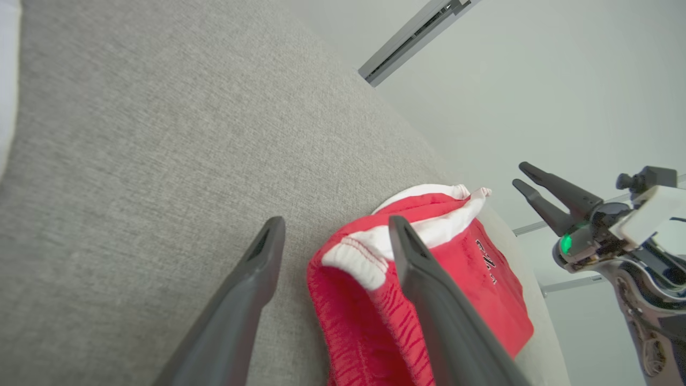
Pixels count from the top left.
How far from the camera would you say the surface at (588, 83) is? -> About 64.4 centimetres from the camera.
How far are the surface at (442, 86) and the surface at (588, 83) from each other? -> Around 37.1 centimetres, point to point.
Identify the one closer to the camera: the surface at (587, 185) or the surface at (390, 346). -> The surface at (390, 346) is in front.
Please compute the straight-line distance between the surface at (64, 163) and the surface at (305, 363). -> Roughly 12.4 centimetres.
How far off is the surface at (587, 185) from the surface at (527, 236)? -> That's roughly 36.7 centimetres.
How far into the scene is the surface at (442, 86), counting from the camera? -> 67.9 centimetres or so.
Which is closer to where the photo was taken from, the surface at (527, 236) or the surface at (64, 163)? -> The surface at (64, 163), I think.
